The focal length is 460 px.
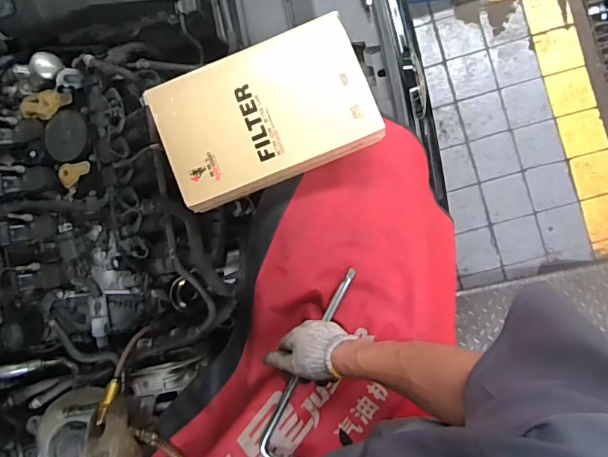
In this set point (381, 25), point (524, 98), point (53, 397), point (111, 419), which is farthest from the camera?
point (524, 98)

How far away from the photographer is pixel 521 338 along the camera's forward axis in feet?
1.288

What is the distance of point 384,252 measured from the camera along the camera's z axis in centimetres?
78.3

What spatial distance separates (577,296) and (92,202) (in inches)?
54.64

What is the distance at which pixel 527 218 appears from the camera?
150.5 centimetres

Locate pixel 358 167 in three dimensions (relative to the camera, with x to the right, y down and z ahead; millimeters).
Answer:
(94, -104, 789)

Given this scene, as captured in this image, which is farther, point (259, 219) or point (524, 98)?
point (524, 98)

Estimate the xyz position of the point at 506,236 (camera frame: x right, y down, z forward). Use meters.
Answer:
(0.676, 0.027, 1.513)

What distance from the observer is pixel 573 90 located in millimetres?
1520

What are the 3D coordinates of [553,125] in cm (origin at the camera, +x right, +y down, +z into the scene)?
(83.2, -34.4, 151.7)

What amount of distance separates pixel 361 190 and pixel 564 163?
1.043 metres

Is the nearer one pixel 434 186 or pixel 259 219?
pixel 259 219

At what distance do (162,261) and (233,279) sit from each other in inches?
5.33

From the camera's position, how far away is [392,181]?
0.805 meters

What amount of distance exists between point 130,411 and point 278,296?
0.278 meters

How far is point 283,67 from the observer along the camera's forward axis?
2.338ft

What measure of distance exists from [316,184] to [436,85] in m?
1.026

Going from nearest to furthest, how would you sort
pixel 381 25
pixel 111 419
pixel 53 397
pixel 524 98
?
pixel 111 419 < pixel 53 397 < pixel 381 25 < pixel 524 98

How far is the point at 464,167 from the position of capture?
5.096 ft

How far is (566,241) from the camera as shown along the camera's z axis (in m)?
1.475

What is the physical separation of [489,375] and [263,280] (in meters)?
0.448

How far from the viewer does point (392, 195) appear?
80.6 cm
